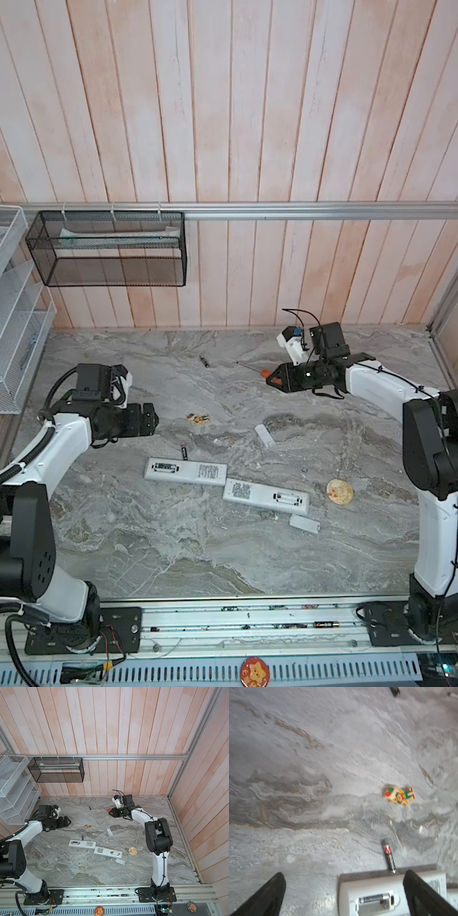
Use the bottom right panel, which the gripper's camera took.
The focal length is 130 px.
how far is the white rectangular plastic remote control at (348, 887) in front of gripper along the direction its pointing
About 2in
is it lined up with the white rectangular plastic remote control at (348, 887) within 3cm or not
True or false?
False
